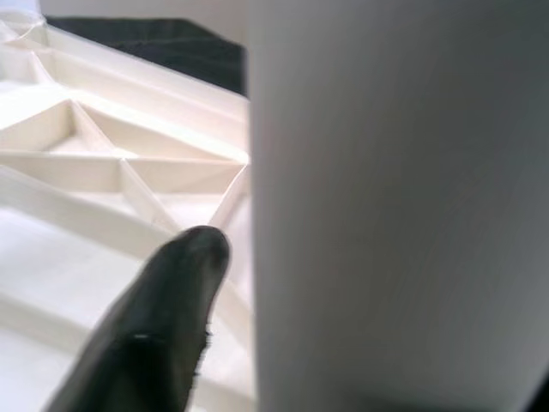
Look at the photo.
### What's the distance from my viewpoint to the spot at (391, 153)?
I'd estimate 2.6 inches.

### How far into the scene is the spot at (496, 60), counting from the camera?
I'd estimate 2.2 inches.

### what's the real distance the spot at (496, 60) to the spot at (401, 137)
Close to 0.7 inches.

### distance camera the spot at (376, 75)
Roughly 2.5 inches from the viewpoint.

